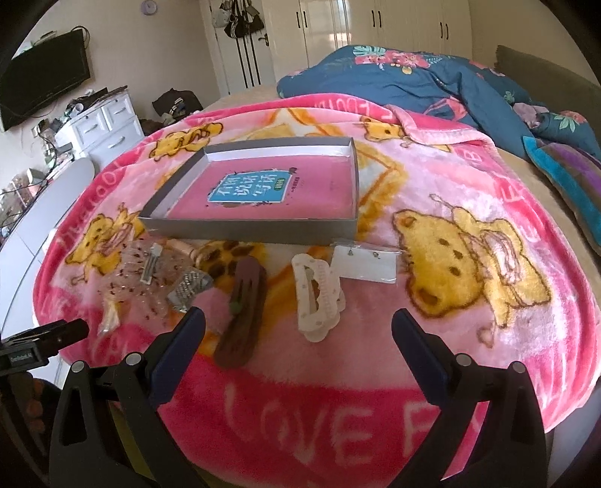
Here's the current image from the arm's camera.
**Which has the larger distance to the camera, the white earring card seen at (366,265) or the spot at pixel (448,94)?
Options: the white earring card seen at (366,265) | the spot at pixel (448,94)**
the spot at pixel (448,94)

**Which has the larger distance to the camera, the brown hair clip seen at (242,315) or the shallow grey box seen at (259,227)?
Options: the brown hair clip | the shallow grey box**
the shallow grey box

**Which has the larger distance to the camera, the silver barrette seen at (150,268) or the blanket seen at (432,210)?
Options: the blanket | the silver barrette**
the blanket

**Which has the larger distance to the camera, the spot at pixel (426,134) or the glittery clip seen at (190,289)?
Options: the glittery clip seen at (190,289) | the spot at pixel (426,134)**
the spot at pixel (426,134)

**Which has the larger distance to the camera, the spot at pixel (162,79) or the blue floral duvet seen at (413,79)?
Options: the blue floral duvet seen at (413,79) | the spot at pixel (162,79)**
the spot at pixel (162,79)

